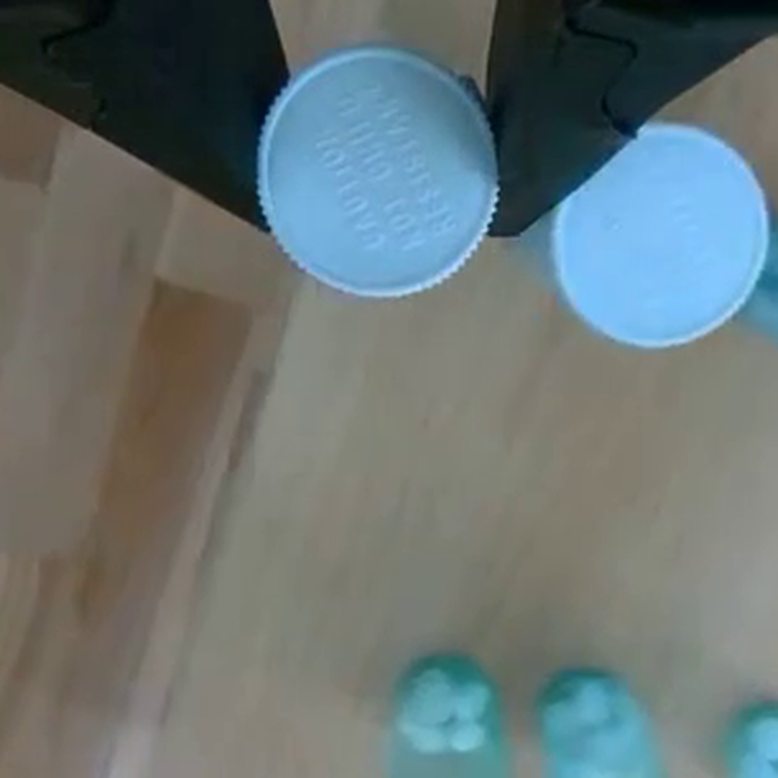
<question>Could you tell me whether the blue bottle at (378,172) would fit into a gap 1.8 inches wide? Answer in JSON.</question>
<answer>{"result": true}</answer>
